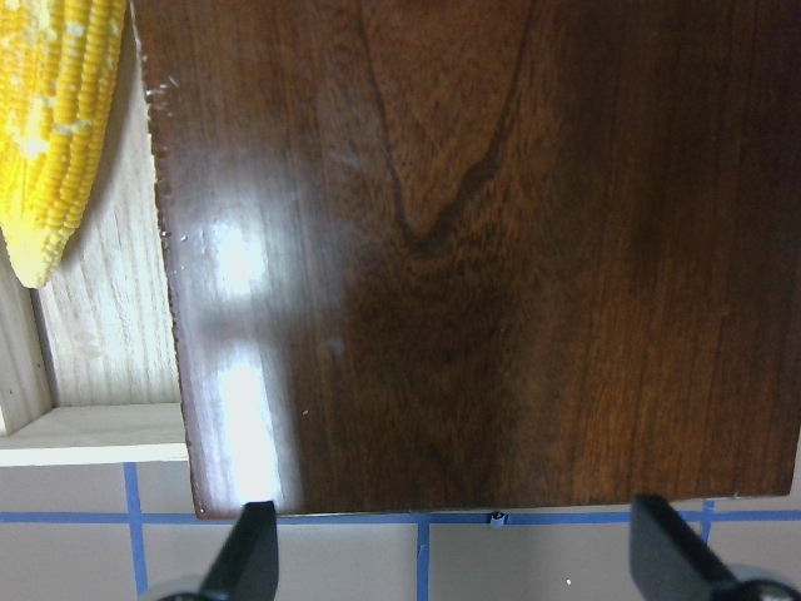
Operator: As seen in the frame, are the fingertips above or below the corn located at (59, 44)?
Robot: Below
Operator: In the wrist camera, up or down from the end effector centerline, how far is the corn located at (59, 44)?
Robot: 156 millimeters up
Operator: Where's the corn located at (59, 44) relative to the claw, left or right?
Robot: Left
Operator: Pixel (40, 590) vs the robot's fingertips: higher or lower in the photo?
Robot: Lower
